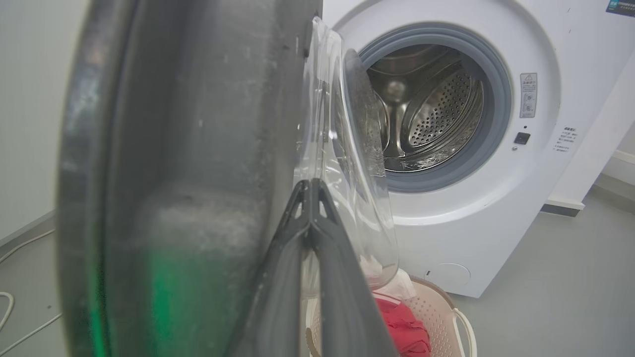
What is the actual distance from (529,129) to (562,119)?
5.1cm

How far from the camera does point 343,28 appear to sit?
0.446 meters

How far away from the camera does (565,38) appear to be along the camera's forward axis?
0.364m

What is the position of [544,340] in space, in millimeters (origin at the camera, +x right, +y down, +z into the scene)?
(599, 442, 592)

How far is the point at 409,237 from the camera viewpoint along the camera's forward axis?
60.5 cm

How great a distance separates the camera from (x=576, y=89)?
39.0cm

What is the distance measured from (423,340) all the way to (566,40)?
0.603m

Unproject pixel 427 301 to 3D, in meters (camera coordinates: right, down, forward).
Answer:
(0.257, 0.299, 0.551)

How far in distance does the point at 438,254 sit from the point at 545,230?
757 millimetres

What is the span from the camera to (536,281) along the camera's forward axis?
29.79 inches

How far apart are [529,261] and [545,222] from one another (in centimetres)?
33.4

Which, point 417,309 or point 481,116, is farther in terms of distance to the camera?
point 417,309

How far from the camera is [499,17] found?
382 millimetres

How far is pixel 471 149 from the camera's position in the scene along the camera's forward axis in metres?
0.516

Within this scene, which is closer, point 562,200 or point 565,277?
point 565,277

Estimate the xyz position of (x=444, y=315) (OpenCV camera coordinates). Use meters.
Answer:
(0.278, 0.311, 0.515)

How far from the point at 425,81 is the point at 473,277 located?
612 millimetres

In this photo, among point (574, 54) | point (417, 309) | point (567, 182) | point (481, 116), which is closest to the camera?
point (574, 54)

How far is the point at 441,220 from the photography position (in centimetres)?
56.7

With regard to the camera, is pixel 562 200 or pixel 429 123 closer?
pixel 429 123

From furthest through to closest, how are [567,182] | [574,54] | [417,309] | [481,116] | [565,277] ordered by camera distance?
[567,182] → [565,277] → [417,309] → [481,116] → [574,54]

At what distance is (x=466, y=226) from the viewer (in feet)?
1.828

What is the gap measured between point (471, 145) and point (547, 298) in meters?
0.609
